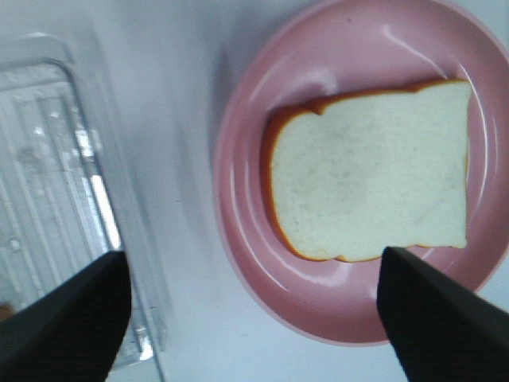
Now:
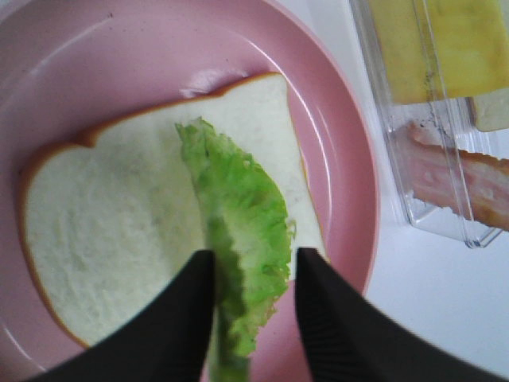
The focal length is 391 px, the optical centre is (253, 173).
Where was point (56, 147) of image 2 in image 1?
[295, 110]
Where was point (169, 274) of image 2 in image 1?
[346, 212]
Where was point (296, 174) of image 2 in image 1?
[458, 166]
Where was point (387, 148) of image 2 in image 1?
out of view
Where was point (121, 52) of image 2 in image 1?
[348, 47]
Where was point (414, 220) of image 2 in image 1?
out of view
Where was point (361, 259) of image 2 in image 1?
[496, 250]
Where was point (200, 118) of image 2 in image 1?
[396, 107]
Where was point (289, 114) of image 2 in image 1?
[466, 115]
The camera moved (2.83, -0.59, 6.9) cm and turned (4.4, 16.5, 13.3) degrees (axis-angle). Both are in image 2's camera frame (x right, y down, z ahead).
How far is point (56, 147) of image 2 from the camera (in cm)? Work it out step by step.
Match in image 1: (295, 110)
Lens distortion: small
With the camera's turn undone = (295, 110) rotated by (-4.4, -16.5, -13.3) degrees = (170, 145)
Shift in x = 170 - 56 = 114 px
Pixels from centre = 170 - 253 = -83 px
Depth = (focal length * move right - pixels from centre * move ahead) / shift = (391 * 2.83 - (-83) * 6.9) / 114 = (1106.53 - (-572.7)) / 114 = 1679.23 / 114 = 14.7 cm
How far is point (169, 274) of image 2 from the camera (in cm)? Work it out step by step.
Match in image 1: (346, 212)
Lens distortion: small
With the camera's turn undone = (346, 212) rotated by (-4.4, -16.5, -13.3) degrees = (243, 232)
Shift in x = 243 - 169 = 74 px
Pixels from centre = 243 - 253 = -10 px
Depth = (focal length * move right - pixels from centre * move ahead) / shift = (391 * 2.83 - (-10) * 6.9) / 74 = (1106.53 - (-69)) / 74 = 1175.53 / 74 = 15.9 cm
